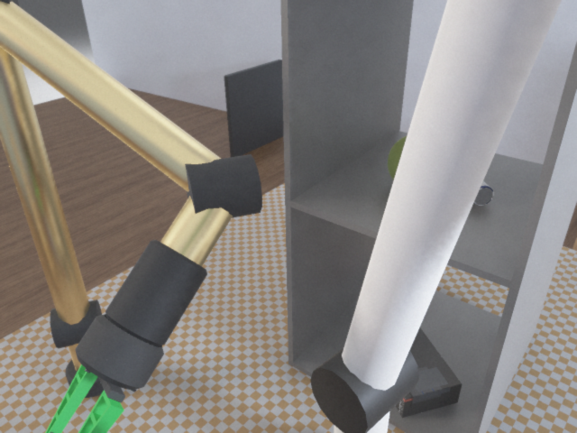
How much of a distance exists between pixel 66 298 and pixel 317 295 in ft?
1.174

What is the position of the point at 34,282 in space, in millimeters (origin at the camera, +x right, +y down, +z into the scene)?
(-1174, 306, 2286)

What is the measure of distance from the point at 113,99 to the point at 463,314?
67.7cm

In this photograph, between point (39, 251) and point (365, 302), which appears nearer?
point (365, 302)

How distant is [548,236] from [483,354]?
307 mm

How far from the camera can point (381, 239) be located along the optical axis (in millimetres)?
378

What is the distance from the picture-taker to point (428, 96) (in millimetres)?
302

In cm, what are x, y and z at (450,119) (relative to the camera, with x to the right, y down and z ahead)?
(9.6, -5.8, 29.5)

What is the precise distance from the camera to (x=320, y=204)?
0.614m

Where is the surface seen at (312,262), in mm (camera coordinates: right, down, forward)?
(35, 68, 720)

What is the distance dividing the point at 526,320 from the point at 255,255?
1.800ft

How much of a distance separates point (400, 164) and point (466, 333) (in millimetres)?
569

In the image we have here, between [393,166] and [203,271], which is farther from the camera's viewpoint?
[393,166]

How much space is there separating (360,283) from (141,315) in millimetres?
550

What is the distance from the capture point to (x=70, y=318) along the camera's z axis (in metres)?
0.668

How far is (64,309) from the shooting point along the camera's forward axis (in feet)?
2.164

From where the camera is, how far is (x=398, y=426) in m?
0.675

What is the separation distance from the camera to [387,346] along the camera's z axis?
42.5 cm

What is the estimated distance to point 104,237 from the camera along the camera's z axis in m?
2.607

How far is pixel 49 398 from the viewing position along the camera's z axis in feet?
2.394

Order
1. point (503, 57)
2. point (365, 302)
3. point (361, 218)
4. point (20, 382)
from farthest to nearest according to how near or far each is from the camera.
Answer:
1. point (20, 382)
2. point (361, 218)
3. point (365, 302)
4. point (503, 57)

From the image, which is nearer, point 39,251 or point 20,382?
point 39,251

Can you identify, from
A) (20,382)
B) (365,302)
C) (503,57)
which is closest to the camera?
(503,57)
